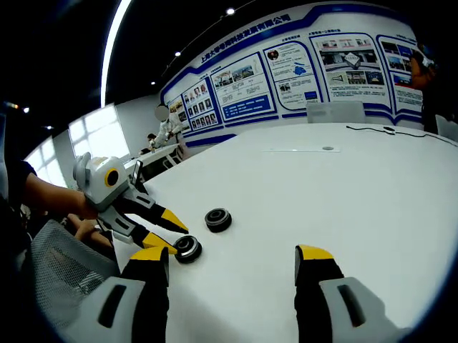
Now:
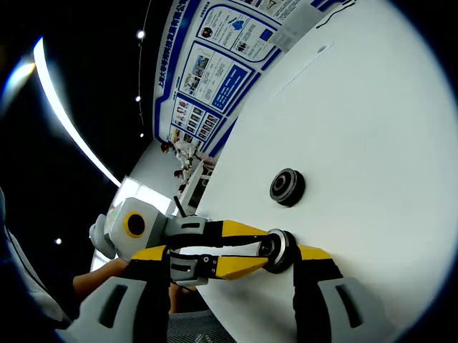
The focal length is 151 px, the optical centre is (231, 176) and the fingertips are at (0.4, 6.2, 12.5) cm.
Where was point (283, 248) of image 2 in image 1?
[191, 250]
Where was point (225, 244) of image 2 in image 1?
[158, 224]
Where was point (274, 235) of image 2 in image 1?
[191, 239]
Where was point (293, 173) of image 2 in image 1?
[227, 215]
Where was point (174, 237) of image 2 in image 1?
[128, 201]
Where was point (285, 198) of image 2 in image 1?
[212, 225]
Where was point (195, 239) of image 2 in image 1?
[141, 209]
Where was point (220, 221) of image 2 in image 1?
[164, 208]
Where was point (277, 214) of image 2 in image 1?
[201, 230]
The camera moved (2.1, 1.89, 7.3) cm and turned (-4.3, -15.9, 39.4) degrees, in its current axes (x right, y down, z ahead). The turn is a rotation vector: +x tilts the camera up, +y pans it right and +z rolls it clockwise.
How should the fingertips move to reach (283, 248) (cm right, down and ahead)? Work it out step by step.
Same point in image 1: (191, 250)
Lens distortion: too large to triangulate
Depth ≈ 11.5 cm
Right of the camera ≈ 4.5 cm
Down from the camera ≈ 6.3 cm
Offset = (right, down, depth) − fingertips = (4.5, 6.3, 11.5) − (0.4, 6.2, 12.5) = (4.1, 0.1, -1.0) cm
Would closing now pinch that exact spot? maybe
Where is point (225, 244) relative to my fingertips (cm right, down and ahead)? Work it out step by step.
Same point in image 1: (158, 224)
Lens distortion: too large to triangulate
Depth ≈ 15.0 cm
Right of the camera ≈ -0.7 cm
Down from the camera ≈ 7.3 cm
Offset = (right, down, depth) − fingertips = (-0.7, 7.3, 15.0) − (0.4, 6.2, 12.5) = (-1.1, 1.1, 2.5) cm
Would closing now pinch that exact spot? no
